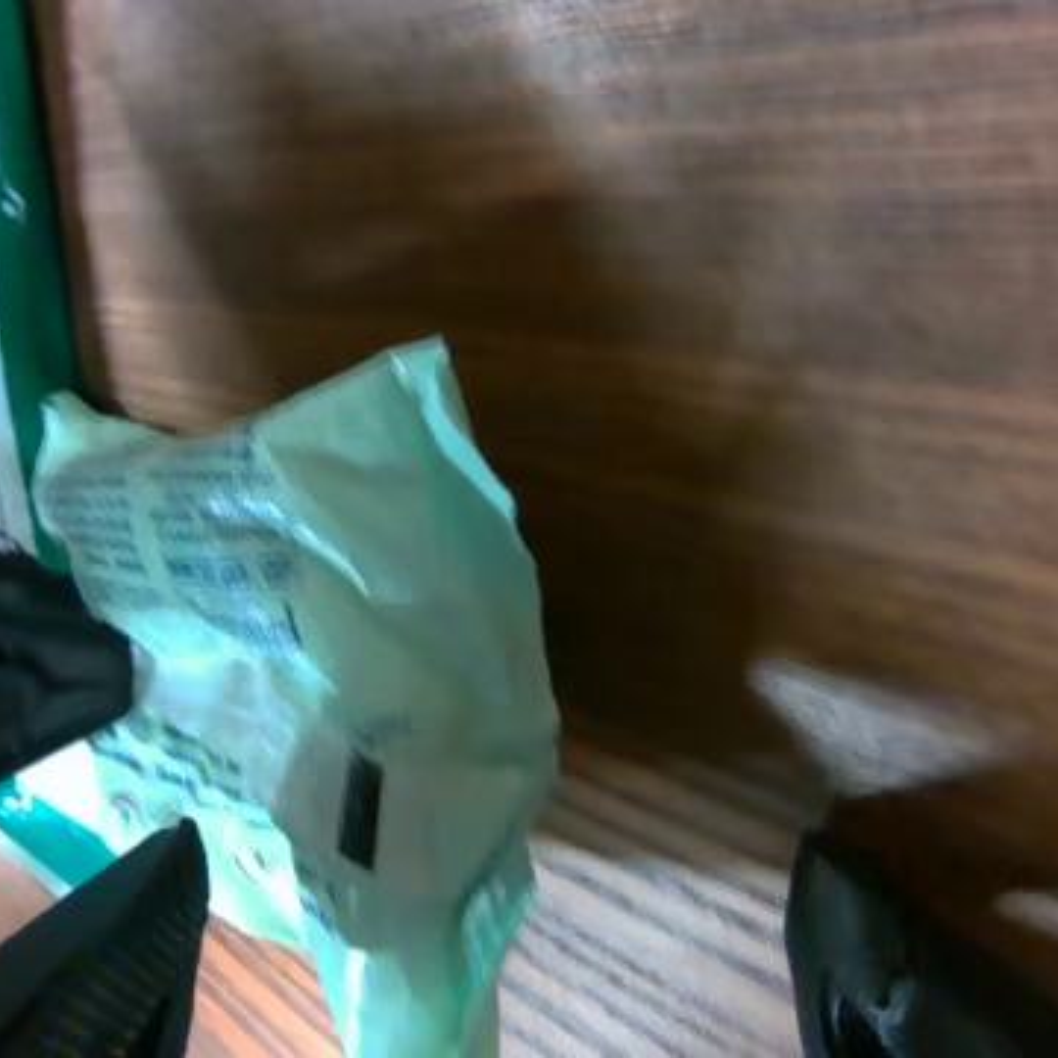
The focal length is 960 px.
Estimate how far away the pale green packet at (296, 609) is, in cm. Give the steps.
Real span ≈ 5.8 cm
Edges: (282, 405), (322, 976)
Span in the image = √((322 - 282)² + (976 - 405)²) = 572 px
Depth = focal length × real span / span in the image = 960 × 5.8 / 572 = 9.7 cm
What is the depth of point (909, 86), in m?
0.071
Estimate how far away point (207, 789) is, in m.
0.128
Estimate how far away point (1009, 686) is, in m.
0.078
